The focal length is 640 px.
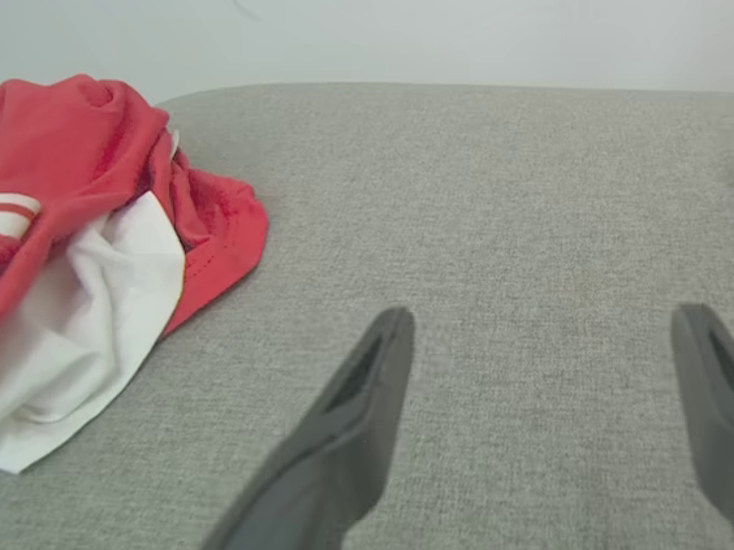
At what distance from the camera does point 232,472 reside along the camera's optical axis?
0.195 m

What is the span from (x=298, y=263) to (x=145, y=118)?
4.09 inches

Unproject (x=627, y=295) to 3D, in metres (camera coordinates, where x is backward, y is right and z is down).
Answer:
(-0.213, 0.092, 0.007)

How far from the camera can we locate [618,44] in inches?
20.67

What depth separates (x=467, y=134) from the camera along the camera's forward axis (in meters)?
0.342

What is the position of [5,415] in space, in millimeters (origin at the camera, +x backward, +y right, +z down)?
(-210, -103, 42)

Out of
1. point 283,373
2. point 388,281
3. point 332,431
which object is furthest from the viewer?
point 388,281

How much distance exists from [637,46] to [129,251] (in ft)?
1.493

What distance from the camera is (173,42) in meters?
0.653

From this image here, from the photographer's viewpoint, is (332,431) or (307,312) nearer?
(332,431)

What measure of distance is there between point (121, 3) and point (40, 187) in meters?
0.437

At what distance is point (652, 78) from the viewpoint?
530mm

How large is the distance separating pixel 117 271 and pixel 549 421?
0.161 meters

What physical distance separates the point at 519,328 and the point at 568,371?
0.025 metres

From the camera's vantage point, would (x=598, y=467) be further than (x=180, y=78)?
No

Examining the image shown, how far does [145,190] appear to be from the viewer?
291mm

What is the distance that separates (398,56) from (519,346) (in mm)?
447

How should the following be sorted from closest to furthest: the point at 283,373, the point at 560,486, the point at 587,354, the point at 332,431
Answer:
the point at 332,431 → the point at 560,486 → the point at 587,354 → the point at 283,373

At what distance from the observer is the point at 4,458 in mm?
213

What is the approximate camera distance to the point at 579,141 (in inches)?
12.43

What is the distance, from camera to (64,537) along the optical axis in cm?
19.4

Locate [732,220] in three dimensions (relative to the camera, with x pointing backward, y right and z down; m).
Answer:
(-0.236, 0.149, -0.024)

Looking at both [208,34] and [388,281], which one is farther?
[208,34]
